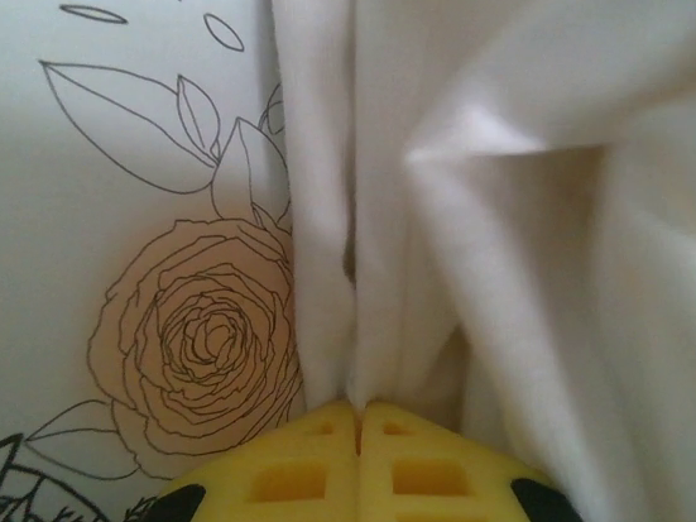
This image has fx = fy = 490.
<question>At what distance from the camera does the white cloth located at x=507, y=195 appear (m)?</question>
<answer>About 0.077 metres</answer>
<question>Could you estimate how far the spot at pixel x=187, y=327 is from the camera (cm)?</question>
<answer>About 7.5 centimetres</answer>
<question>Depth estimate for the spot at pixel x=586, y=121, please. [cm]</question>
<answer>About 7.3 centimetres</answer>
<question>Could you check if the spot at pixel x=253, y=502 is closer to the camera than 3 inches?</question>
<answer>Yes</answer>
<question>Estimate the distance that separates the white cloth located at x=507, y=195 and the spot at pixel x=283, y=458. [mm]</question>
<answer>About 52 millimetres</answer>
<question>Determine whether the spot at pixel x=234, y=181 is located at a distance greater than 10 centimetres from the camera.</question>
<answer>No</answer>
